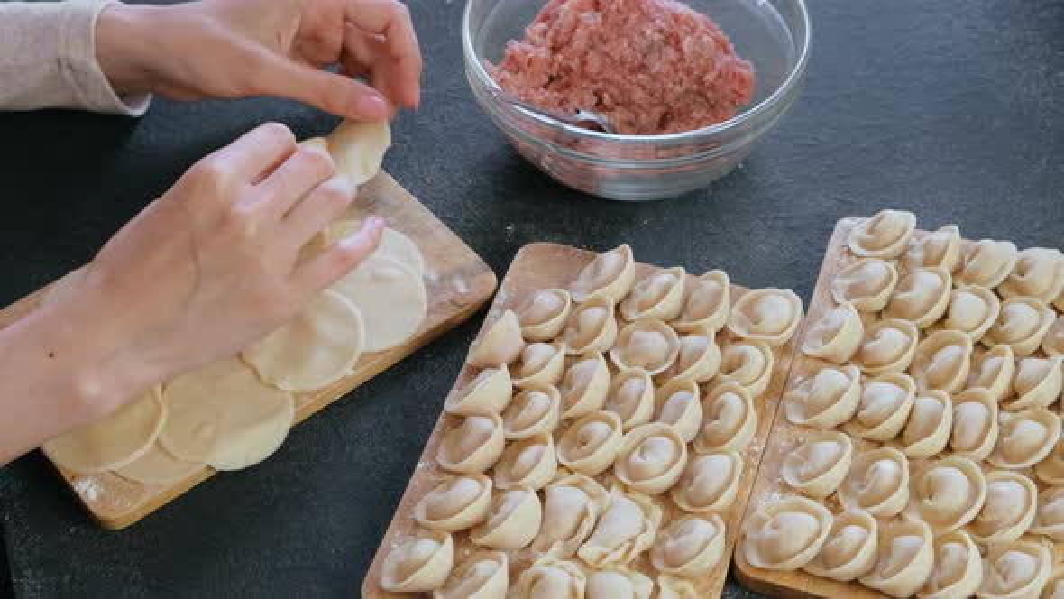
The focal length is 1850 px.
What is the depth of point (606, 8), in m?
1.03
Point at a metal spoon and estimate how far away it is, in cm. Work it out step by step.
Pixel: (561, 116)
Endpoints: (491, 91), (615, 129)
Size in pixels = √((615 - 491)² + (129 - 91)²) = 130 px
Actual size ≈ 7.1 cm
Depth = focal length · actual size / size in pixels = 1850 · 7.1 / 130 = 101.0 cm
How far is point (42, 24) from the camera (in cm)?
103.9
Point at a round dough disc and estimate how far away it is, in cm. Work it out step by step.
Pixel: (224, 415)
Endpoints: (168, 415), (293, 417)
Size in pixels = √((293 - 168)² + (417 - 415)²) = 125 px
Actual size ≈ 6.3 cm
Depth = focal length · actual size / size in pixels = 1850 · 6.3 / 125 = 93.2 cm
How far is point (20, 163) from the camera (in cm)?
107.5
